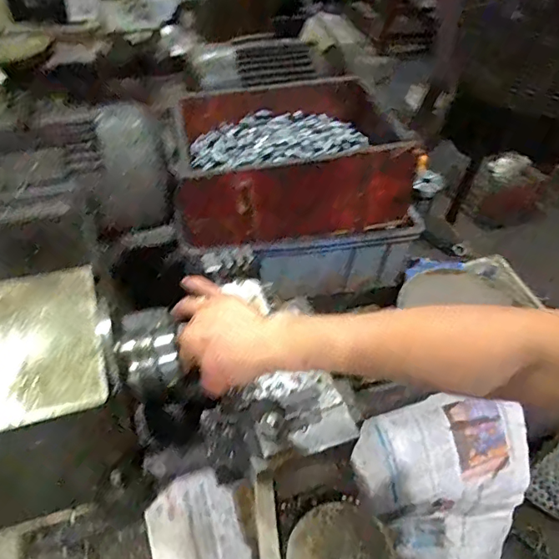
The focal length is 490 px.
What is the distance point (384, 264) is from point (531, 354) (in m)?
0.568

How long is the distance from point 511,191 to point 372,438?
2.063m

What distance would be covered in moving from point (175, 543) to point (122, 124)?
0.568 metres

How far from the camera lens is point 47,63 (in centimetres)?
119.0

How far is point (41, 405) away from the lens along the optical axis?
1.286 feet

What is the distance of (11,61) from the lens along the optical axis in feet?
3.789

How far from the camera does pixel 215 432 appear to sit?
556 mm

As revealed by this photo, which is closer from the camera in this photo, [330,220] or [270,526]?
[270,526]

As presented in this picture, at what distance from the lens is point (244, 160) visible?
0.795 meters

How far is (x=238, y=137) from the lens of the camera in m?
0.843

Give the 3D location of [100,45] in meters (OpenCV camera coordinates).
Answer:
(-0.427, -0.558, 1.179)

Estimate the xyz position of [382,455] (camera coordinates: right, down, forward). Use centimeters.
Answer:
(14.1, 24.0, 67.7)

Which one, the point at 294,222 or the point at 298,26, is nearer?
the point at 294,222

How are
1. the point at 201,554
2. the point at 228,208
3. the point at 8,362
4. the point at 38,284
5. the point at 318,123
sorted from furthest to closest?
1. the point at 318,123
2. the point at 228,208
3. the point at 201,554
4. the point at 38,284
5. the point at 8,362

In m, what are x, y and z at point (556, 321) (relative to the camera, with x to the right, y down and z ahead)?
(0.188, 0.029, 0.336)

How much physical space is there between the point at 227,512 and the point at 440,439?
31.0cm

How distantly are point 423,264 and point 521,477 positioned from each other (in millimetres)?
380

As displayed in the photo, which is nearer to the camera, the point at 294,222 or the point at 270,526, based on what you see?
the point at 270,526

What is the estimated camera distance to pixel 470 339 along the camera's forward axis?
35.9cm

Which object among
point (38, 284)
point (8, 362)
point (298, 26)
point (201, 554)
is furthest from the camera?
point (298, 26)

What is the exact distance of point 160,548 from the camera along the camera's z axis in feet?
1.980

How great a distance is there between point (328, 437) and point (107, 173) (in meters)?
0.458

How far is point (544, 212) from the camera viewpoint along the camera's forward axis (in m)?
2.428
